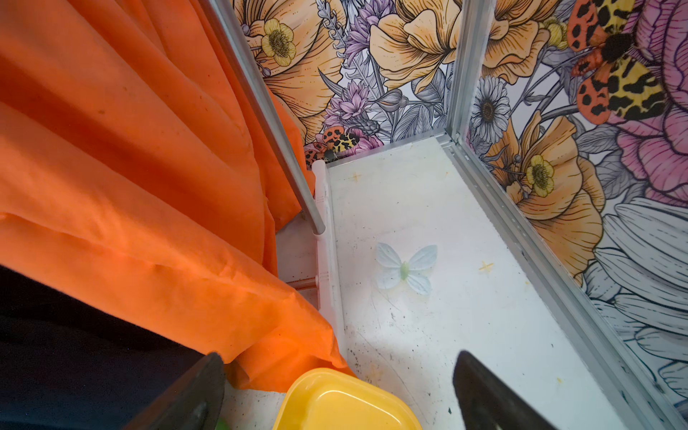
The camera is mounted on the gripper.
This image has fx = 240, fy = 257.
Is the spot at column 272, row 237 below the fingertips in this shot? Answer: No.
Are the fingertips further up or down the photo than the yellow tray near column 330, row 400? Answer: The fingertips are further up in the photo.
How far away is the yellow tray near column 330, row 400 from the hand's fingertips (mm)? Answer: The distance from the fingertips to the yellow tray near column 330, row 400 is 281 millimetres.
